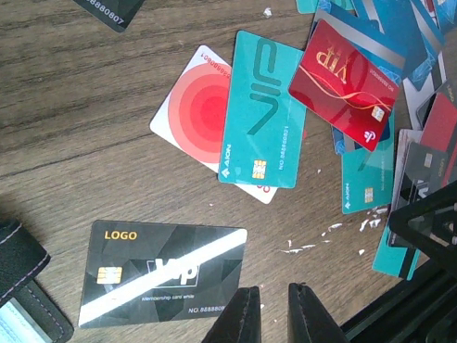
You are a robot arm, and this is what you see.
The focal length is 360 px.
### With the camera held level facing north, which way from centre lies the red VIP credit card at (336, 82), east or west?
east

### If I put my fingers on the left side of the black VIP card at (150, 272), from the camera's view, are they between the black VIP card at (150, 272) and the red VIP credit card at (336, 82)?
no

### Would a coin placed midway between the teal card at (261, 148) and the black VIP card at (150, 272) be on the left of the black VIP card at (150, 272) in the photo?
no

